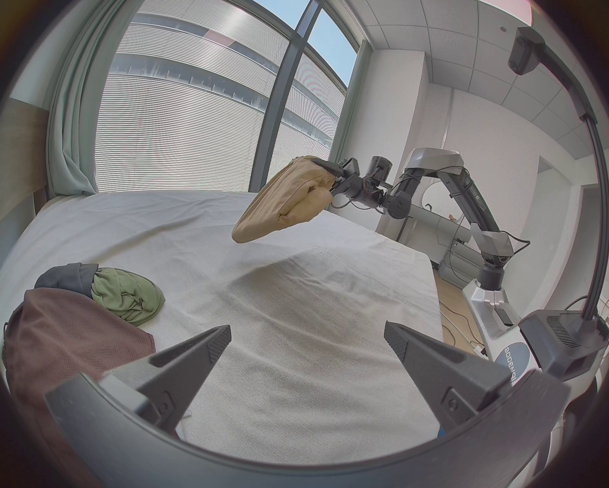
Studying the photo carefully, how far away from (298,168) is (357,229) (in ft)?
2.893

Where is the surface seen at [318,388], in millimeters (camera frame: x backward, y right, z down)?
(-180, 19, 199)

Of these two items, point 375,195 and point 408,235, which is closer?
point 375,195

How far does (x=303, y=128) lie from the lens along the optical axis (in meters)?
1.524

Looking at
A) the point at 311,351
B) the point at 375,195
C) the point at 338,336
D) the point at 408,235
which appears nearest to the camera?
the point at 311,351

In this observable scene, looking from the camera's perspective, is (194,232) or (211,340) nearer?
(211,340)

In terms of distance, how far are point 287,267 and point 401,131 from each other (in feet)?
7.192

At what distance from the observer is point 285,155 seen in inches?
60.56

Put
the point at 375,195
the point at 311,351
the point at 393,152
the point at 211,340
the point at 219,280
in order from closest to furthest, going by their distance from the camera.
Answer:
the point at 211,340 → the point at 311,351 → the point at 219,280 → the point at 375,195 → the point at 393,152

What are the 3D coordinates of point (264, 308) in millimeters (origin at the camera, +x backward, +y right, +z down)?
(-292, -75, 122)

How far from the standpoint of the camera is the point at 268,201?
0.293m

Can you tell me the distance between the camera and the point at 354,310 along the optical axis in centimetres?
35.2

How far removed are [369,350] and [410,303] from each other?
263mm

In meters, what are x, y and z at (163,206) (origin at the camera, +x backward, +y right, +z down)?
(-0.566, -0.611, -0.161)

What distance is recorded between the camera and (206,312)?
0.242 metres

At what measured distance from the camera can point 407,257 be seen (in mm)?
826

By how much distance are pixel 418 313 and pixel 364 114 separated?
2.328 m

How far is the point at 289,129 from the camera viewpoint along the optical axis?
4.638 ft

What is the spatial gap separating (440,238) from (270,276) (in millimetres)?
2798

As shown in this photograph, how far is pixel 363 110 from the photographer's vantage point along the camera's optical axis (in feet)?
5.566

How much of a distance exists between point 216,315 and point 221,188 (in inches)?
51.06

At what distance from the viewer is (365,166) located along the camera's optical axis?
6.139 ft

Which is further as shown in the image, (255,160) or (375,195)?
(255,160)
